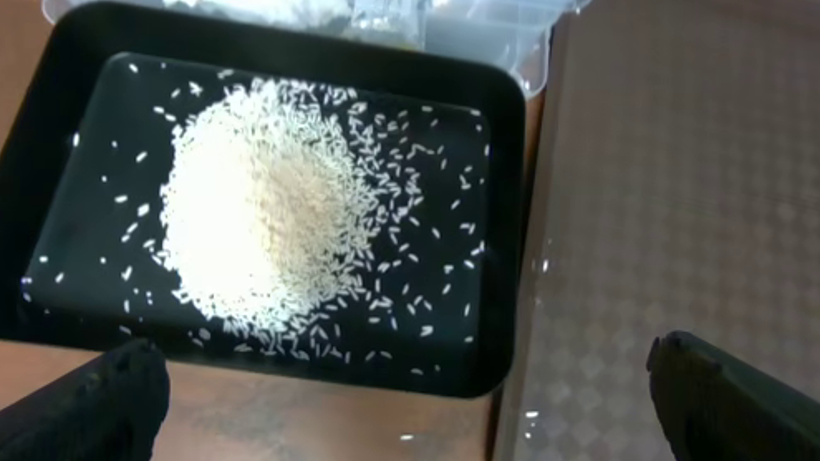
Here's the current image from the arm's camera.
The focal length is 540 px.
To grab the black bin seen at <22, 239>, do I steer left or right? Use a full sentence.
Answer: Aligning the TCP with the black bin seen at <22, 239> requires a shift to the left.
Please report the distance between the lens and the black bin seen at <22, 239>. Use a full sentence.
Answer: Relative to the camera, the black bin seen at <22, 239> sits at a depth of 11.3 inches.
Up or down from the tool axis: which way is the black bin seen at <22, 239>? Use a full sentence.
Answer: For pointing at the black bin seen at <22, 239>, the required vertical shift in the end effector's frame is down.
